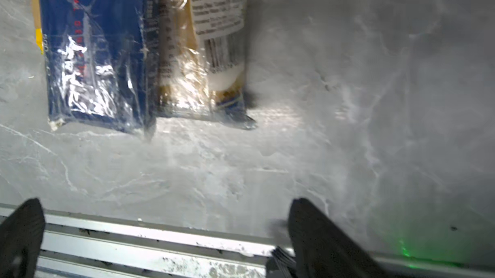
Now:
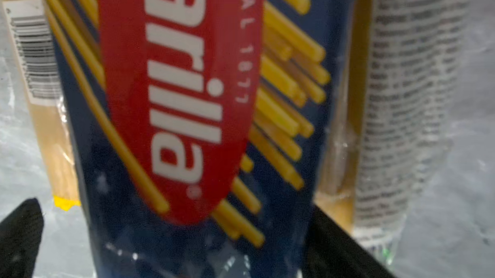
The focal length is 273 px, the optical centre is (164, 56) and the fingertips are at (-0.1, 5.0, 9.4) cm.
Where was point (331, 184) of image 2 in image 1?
out of view
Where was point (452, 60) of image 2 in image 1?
out of view
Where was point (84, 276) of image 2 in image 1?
[56, 133]
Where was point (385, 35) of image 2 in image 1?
out of view
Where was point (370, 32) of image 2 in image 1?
out of view
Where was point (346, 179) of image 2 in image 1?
out of view
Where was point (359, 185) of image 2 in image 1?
out of view
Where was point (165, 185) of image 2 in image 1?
out of view
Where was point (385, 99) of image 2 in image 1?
out of view
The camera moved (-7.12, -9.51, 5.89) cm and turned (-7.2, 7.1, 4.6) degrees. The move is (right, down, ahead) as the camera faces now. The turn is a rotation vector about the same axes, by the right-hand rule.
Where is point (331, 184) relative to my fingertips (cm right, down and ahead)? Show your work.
In image 1: out of view, so can't triangulate
Estimated depth ≈ 9.3 cm
Right of the camera ≈ 5.7 cm
Down from the camera ≈ 4.1 cm
Offset = (right, down, depth) − fingertips = (5.7, 4.1, 9.3) − (-0.1, 5.0, 9.4) = (5.8, -0.9, -0.1) cm
Would the fingertips close on that exact spot? no
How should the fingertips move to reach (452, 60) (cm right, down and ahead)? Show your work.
In image 1: out of view, so can't triangulate
Estimated depth ≈ 8.0 cm
Right of the camera = (x − centre x) × depth / focal length = (452 − 164) × 8.0 / 273 = 8.4 cm
Down from the camera = (y − centre y) × depth / focal length = (60 − 56) × 8.0 / 273 = 0.1 cm
Offset = (right, down, depth) − fingertips = (8.4, 0.1, 8.0) − (-0.1, 5.0, 9.4) = (8.5, -4.9, -1.4) cm
Would the fingertips close on that exact spot? no
